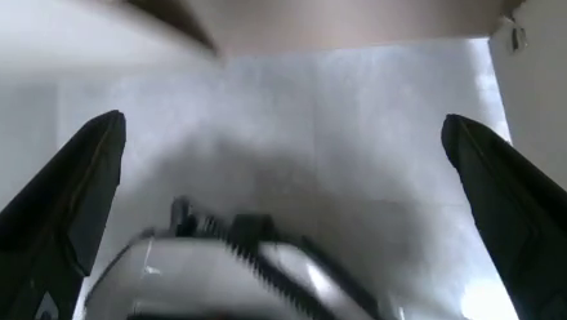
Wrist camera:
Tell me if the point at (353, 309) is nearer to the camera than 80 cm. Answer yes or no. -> Yes.
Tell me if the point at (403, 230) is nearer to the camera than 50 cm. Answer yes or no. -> No.
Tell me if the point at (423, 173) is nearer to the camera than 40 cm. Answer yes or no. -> No.
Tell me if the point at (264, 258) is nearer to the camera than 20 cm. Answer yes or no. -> No.
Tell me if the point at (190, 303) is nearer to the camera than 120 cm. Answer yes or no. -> Yes.
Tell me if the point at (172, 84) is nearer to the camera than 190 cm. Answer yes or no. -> Yes.
